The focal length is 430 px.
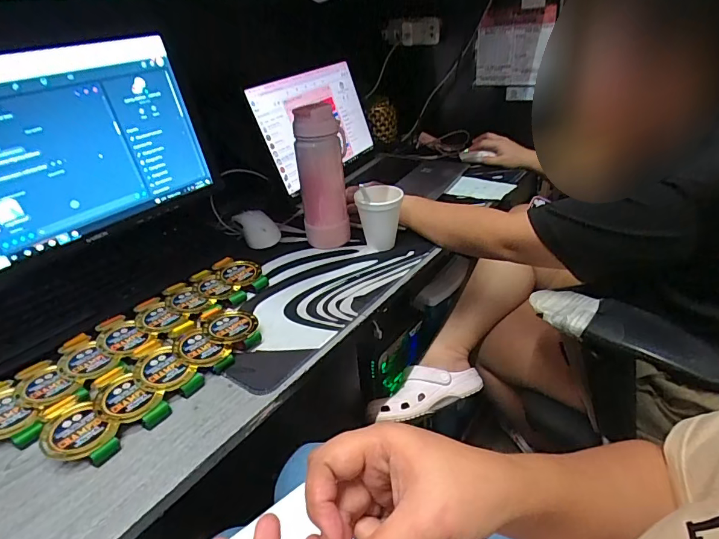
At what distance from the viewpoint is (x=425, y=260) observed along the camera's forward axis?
2.253ft

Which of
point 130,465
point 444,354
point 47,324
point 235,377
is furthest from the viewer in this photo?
point 444,354

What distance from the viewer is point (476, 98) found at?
1065 mm

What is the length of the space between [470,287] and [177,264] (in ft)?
1.783

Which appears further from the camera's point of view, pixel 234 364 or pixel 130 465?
pixel 234 364

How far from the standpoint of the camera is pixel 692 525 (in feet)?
0.753

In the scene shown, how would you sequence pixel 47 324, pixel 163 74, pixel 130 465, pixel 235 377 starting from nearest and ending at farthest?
1. pixel 130 465
2. pixel 235 377
3. pixel 47 324
4. pixel 163 74

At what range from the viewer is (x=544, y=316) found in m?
0.613

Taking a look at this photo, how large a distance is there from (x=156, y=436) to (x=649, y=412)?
704 mm

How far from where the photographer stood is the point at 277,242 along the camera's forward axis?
772mm

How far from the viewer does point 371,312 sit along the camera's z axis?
1.928 feet

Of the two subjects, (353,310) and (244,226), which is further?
(244,226)

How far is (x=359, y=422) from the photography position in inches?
30.29

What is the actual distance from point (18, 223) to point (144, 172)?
18.2 cm

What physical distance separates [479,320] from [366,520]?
0.645 meters

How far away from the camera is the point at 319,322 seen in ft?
1.888

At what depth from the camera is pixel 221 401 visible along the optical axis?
477 millimetres

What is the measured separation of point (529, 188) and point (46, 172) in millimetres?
918

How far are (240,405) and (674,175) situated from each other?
0.576 m

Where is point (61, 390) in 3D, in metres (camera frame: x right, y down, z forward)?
(-0.325, 0.133, 0.486)

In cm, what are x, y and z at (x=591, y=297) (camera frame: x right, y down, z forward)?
(34.0, 4.1, 62.5)

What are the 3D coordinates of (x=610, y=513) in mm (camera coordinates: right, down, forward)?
(165, 161, 280)

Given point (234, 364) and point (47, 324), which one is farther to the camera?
point (47, 324)
